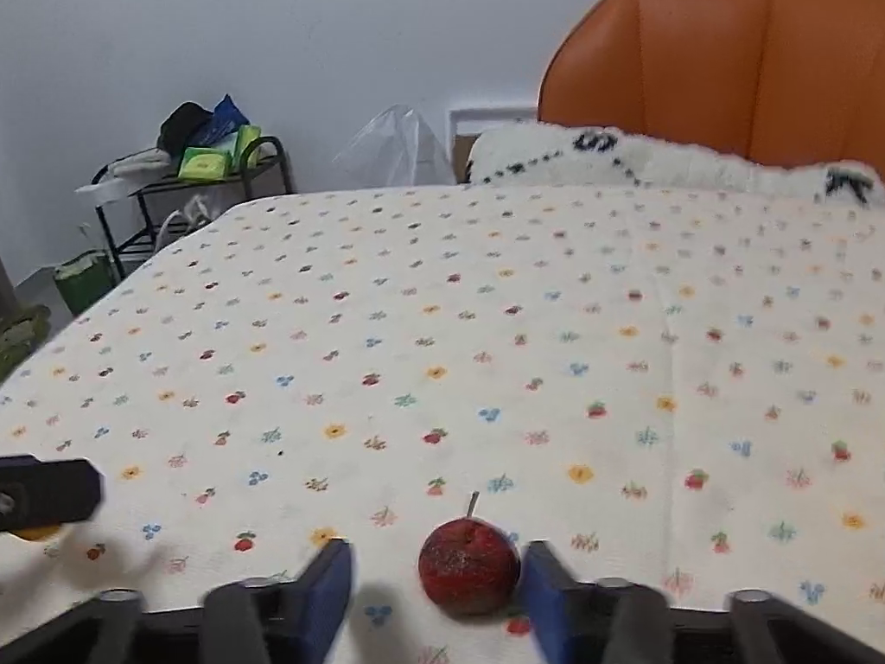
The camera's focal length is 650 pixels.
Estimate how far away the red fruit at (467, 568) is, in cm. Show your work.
Physical size ≈ 2.5 cm
Edge pixels: (447, 610), (490, 524)
Size in the image = sqrt((490 - 447)^2 + (610 - 524)^2) = 96 px
Depth = focal length * physical size / size in the image = 650 * 2.5 / 96 = 16.9 cm
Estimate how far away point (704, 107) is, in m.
0.638
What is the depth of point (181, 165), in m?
1.612
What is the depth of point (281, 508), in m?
0.204
